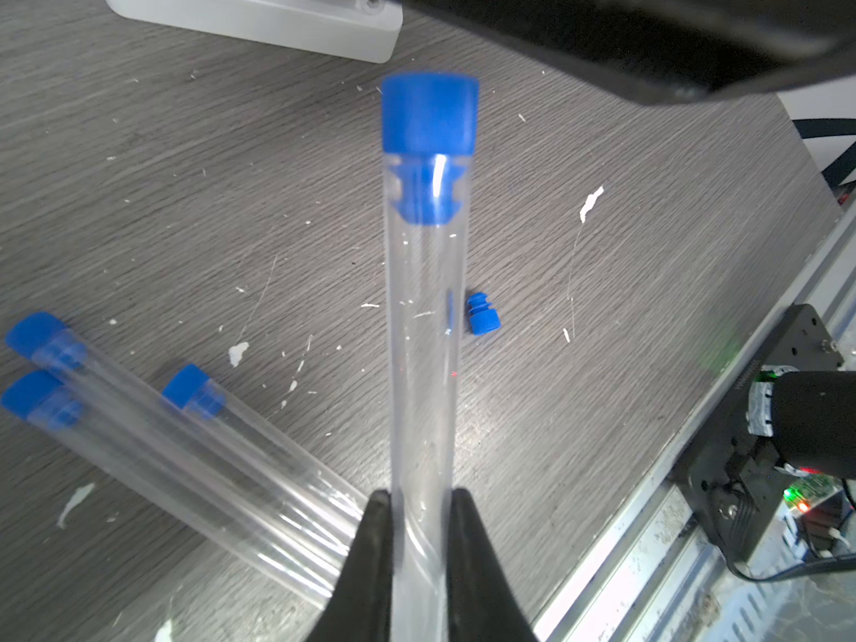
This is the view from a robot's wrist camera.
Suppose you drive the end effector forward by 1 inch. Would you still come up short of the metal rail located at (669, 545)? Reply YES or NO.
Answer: YES
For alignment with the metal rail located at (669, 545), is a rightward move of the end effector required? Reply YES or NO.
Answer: YES
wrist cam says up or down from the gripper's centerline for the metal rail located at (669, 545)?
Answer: down
